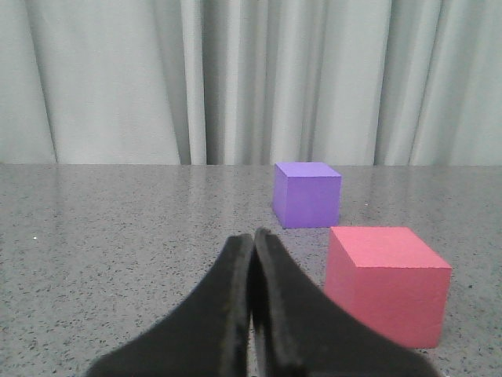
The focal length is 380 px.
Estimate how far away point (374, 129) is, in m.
0.69
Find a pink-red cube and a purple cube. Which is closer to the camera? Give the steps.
Pink-red cube: at (387, 279), depth: about 23.4 cm
Purple cube: at (307, 188), depth: about 41.2 cm
Comparison: 23.4 < 41.2
Answer: pink-red cube
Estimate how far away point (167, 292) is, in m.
0.30
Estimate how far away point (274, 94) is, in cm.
66.5
